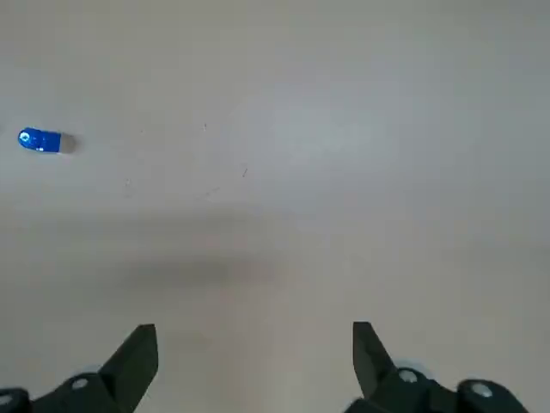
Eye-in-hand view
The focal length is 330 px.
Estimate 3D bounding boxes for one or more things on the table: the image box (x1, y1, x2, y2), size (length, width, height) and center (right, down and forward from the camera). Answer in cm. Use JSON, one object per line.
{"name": "blue plastic cap", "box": [18, 127, 62, 153], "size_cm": [4.3, 3.2, 6.1], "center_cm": [-35.5, -10.1, 51.5]}

